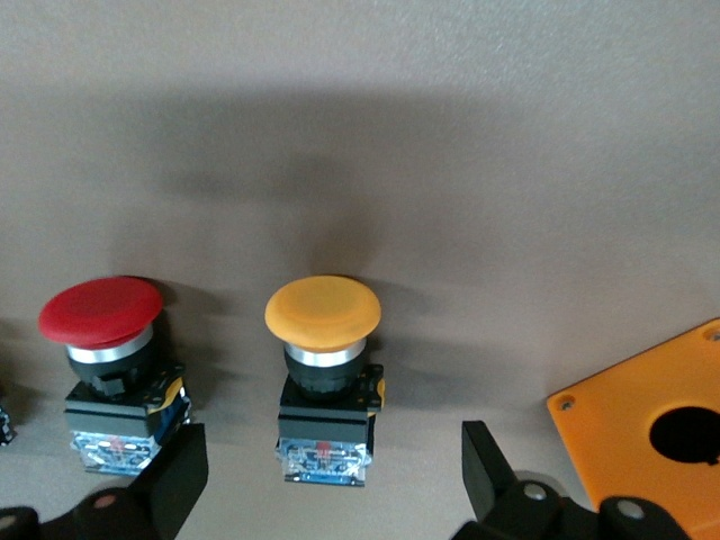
Prompt: When swapping the red button at column 98, row 314 and the yellow button at column 321, row 314, which object travels toward the left of the frame: the red button at column 98, row 314 or the yellow button at column 321, row 314?
Response: the yellow button

Prompt: Quick one, camera's view: which side of the red button at column 98, row 314 is closer to the gripper, right or left?
Response: right

